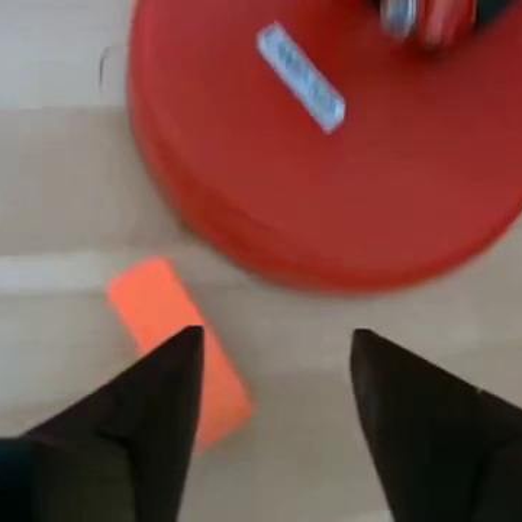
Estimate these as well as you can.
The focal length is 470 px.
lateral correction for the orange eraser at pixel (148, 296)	Left by 0.04 metres
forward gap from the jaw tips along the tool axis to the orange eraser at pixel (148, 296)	0.04 metres
